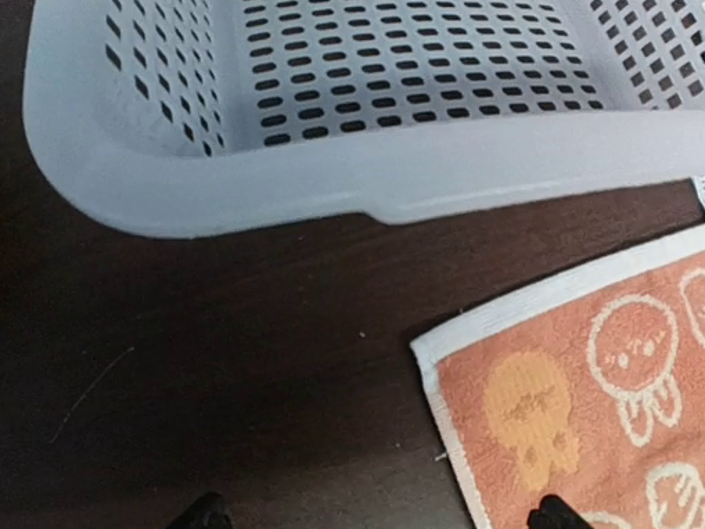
Which of the point at <139, 231> or the point at <536, 364> is the shorter distance from the camera? -> The point at <139, 231>
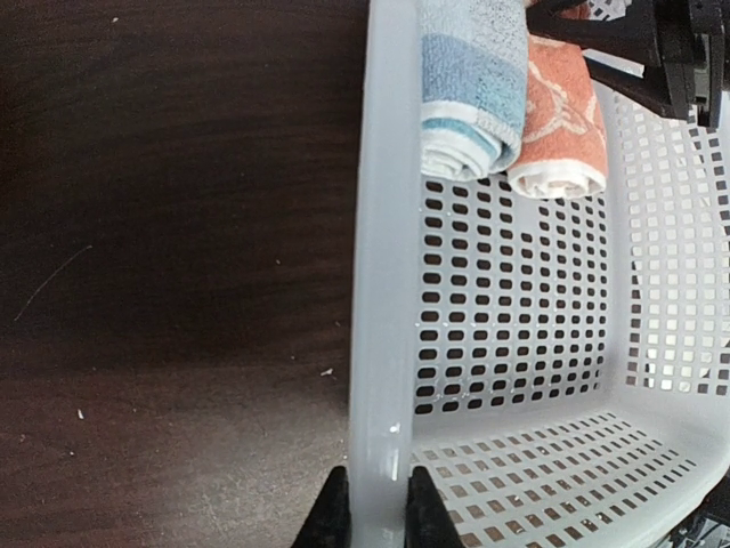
Which of the point at <252, 351> or the point at <619, 364> is the shorter distance from the camera? -> The point at <252, 351>
